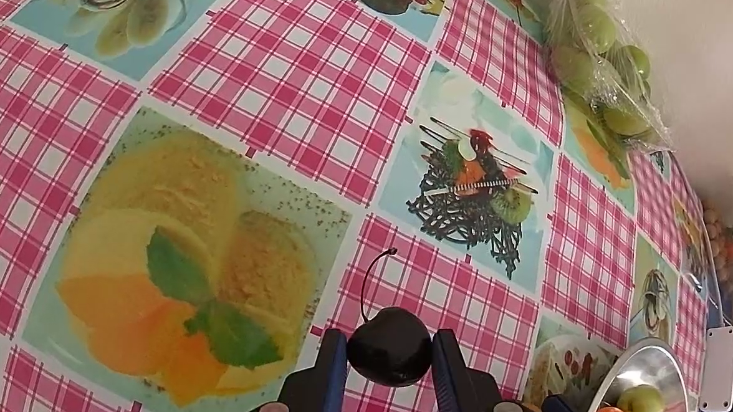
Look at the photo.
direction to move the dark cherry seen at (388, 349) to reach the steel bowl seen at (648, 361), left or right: right
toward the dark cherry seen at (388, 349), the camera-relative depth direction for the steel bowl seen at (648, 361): closer
